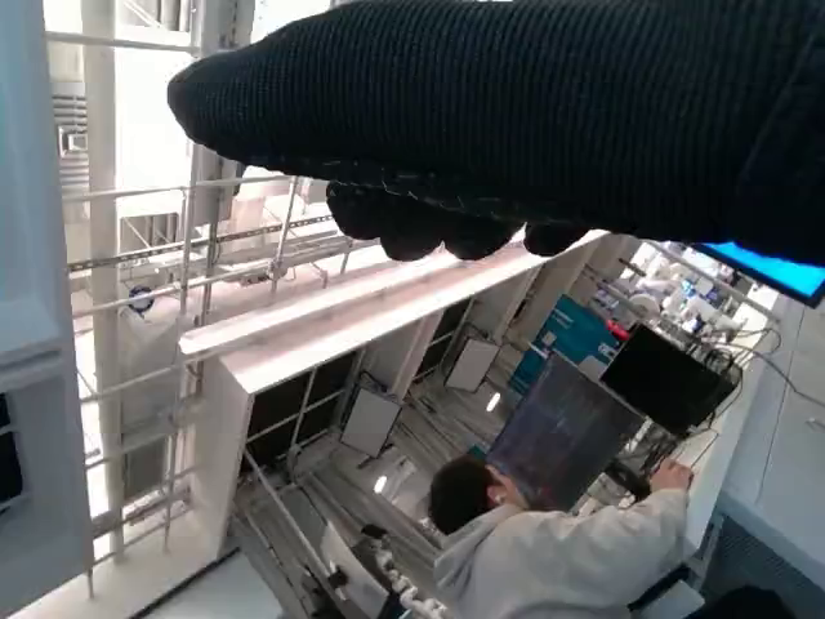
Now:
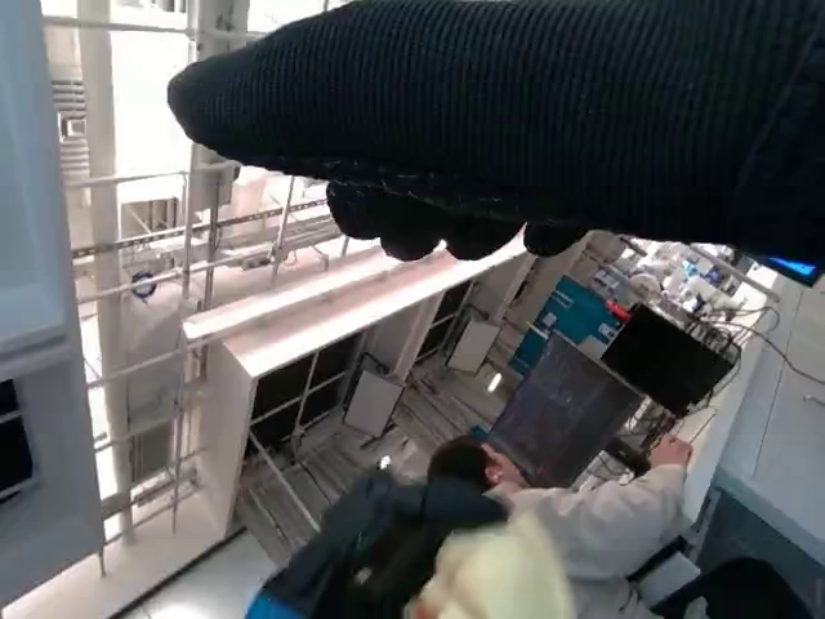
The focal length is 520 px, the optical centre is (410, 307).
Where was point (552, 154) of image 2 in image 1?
on the gripper
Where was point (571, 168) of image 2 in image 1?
on the gripper
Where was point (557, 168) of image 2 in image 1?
on the gripper
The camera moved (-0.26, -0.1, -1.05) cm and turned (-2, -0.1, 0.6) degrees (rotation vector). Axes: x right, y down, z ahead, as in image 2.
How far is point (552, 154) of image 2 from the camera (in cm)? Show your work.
Match in image 1: it moves with the camera, so can't triangulate
Estimated depth ≈ 5.5 cm
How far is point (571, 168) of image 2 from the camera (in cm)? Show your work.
Match in image 1: it moves with the camera, so can't triangulate
Estimated depth ≈ 5.5 cm
